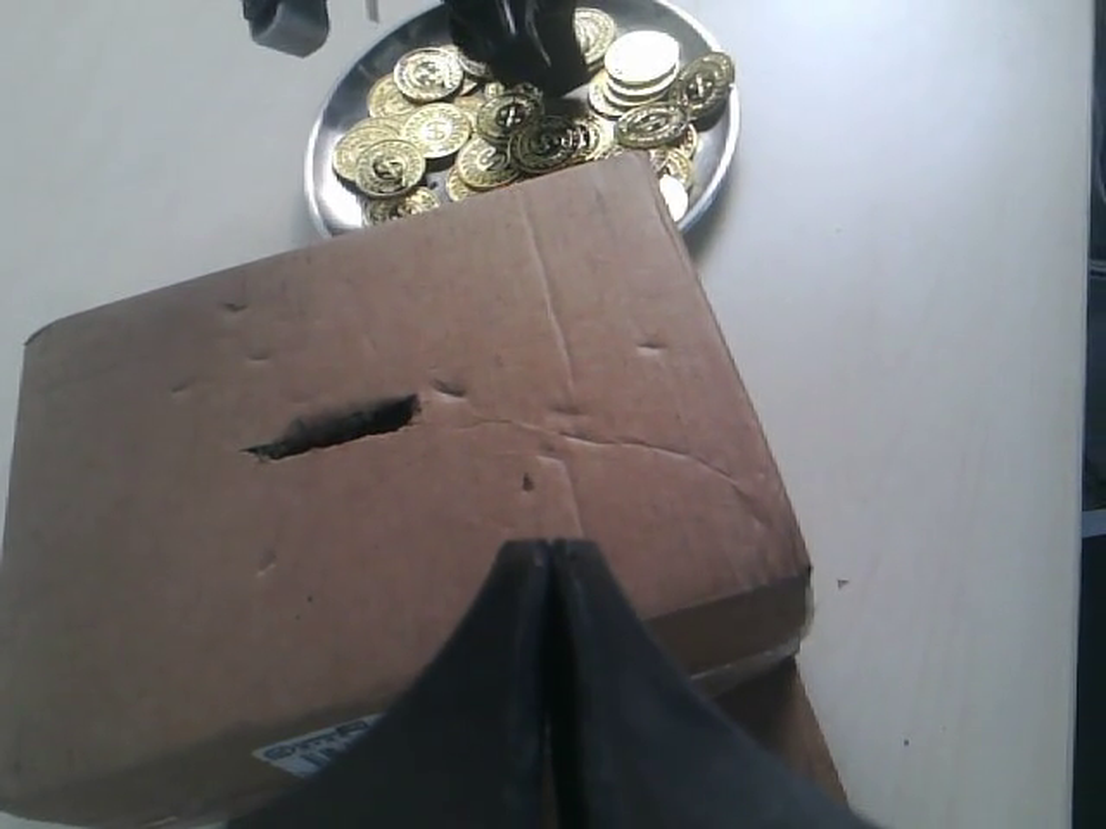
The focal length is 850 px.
Question: In the camera image, is the box near column 279, row 461 up or down from the white label near column 305, row 755?
Answer: up

Question: Relative to the photo, should the coin near column 427, row 73 be pushed down or up so it arrives at the white label near column 305, row 755?
Answer: down

Question: Down or up in the picture: which way must the plate near column 332, row 202 go to end up at the box near column 279, row 461?
Answer: down

Question: Using the white label near column 305, row 755 as the baseline, is the plate near column 332, row 202 farther from the camera or closer to it?
Answer: farther

Question: Is the width of the coin near column 427, row 73 smaller than 0.014 m? Reply YES or NO.
Answer: NO

